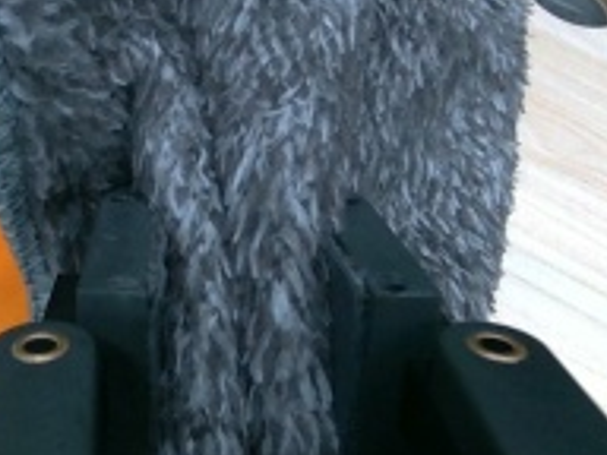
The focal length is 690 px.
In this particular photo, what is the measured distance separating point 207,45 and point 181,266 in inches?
1.21

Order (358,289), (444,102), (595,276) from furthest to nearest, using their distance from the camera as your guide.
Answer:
1. (595,276)
2. (444,102)
3. (358,289)

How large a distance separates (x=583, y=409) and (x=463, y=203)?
0.06 metres

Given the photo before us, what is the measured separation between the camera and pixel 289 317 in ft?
0.28

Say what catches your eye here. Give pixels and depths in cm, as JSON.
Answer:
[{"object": "grey fuzzy cloth", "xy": [245, 52], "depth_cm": 9.2}]

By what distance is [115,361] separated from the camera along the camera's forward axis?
7.3 centimetres

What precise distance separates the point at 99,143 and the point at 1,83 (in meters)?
0.02

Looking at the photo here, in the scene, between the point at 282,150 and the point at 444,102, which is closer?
the point at 282,150

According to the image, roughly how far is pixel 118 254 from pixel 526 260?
0.21 metres

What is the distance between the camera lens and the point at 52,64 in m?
0.08

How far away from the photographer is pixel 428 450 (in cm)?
7.7

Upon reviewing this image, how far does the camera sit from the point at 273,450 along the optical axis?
3.28 inches

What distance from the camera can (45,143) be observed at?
0.09 m

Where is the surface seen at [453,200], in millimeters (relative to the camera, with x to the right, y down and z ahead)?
(25, -5, 126)

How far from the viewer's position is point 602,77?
314mm

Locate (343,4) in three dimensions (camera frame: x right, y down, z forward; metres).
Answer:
(0.005, -0.030, 0.094)

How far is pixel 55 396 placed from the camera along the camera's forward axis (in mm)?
60

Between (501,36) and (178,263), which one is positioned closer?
(178,263)
